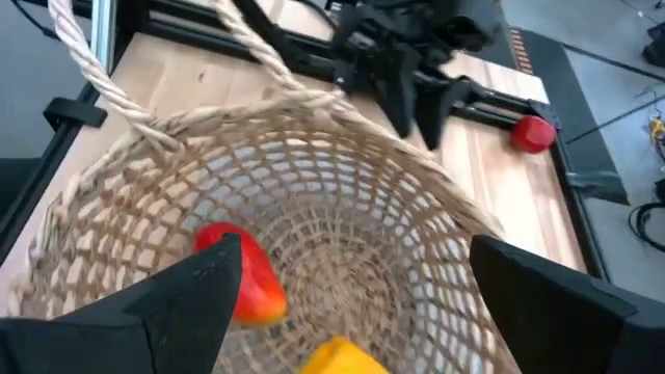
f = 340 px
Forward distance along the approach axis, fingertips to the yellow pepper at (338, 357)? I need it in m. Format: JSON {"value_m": 0.129}
